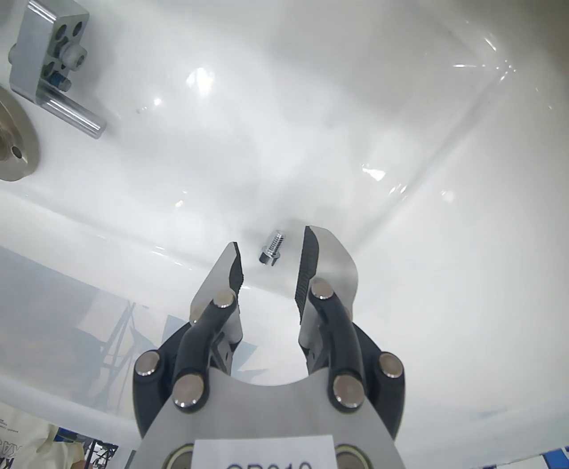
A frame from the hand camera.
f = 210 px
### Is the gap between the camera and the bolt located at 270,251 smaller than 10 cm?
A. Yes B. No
B. No

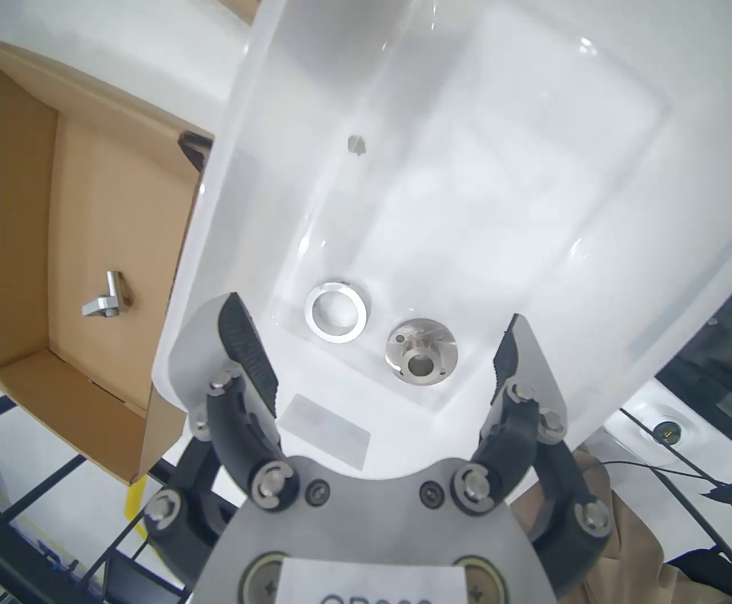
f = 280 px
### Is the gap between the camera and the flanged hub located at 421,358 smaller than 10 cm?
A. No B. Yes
A. No

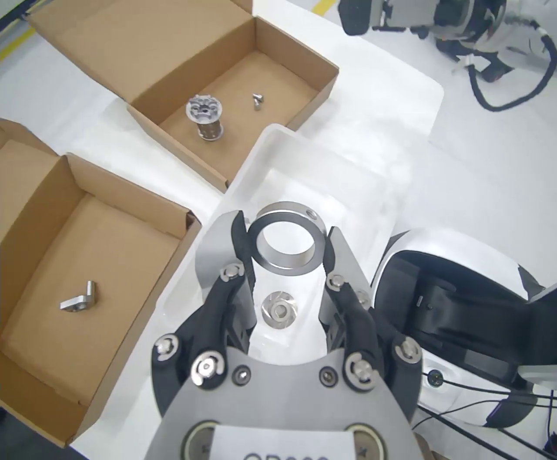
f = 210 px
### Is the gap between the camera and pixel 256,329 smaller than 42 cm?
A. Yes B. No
A. Yes

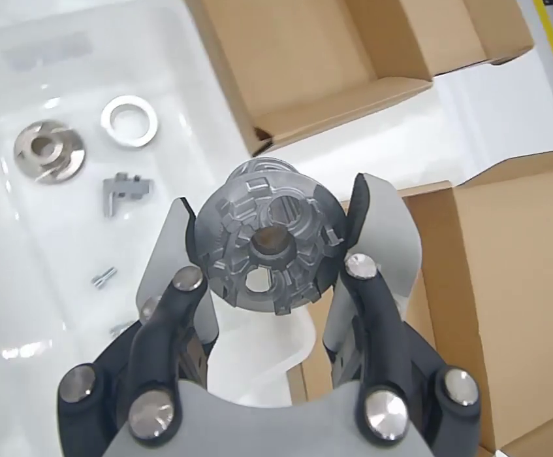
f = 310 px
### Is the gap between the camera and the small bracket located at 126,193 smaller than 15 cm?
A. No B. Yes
A. No

